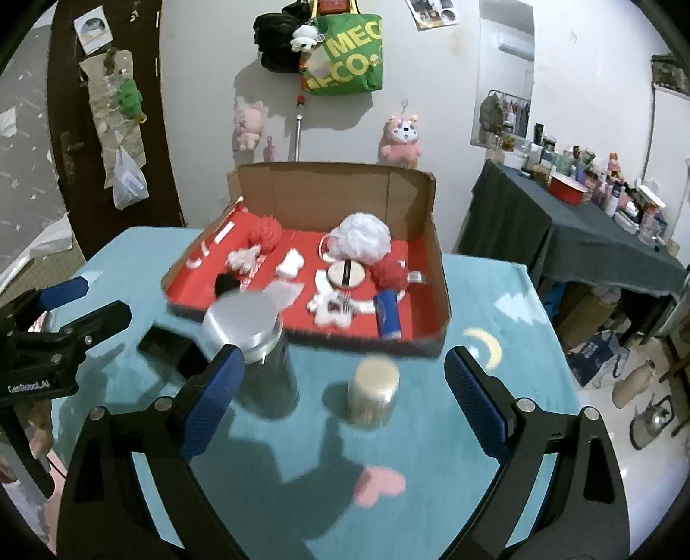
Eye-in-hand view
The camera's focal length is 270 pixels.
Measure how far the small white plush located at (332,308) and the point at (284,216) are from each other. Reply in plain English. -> Estimated: 240 millimetres.
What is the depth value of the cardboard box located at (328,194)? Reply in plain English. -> Around 451 millimetres.
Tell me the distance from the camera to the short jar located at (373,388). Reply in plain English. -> The depth is 182 millimetres.
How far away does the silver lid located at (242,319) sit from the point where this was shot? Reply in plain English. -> 169 millimetres.
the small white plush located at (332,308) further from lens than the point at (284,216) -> No.
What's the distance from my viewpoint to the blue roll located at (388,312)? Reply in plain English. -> Its depth is about 319 millimetres.
